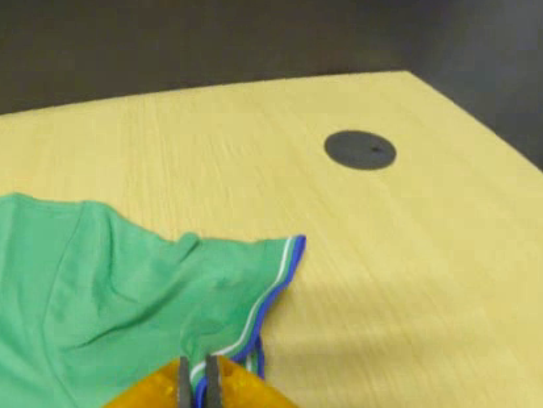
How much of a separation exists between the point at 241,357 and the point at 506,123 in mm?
415

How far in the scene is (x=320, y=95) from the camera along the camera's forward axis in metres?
0.356

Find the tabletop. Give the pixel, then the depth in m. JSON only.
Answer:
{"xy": [477, 284], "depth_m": 0.199}

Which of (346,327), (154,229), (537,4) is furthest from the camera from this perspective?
(537,4)

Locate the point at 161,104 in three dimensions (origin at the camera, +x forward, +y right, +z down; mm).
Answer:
(334, -91, -94)

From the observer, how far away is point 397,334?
17.7 centimetres

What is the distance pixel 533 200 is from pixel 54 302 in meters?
0.298

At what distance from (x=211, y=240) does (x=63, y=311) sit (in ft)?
0.283

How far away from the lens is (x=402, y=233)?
0.227m

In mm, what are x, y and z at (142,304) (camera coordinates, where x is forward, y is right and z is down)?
(182, -58, 53)

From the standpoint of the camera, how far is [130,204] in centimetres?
23.9

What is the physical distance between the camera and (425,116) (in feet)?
1.097

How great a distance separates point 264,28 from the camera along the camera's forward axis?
324 millimetres

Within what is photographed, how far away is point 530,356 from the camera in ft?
0.535

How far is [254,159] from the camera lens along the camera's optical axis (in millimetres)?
278

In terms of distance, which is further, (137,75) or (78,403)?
(137,75)

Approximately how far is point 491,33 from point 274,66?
0.732ft

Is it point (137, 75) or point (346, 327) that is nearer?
point (346, 327)
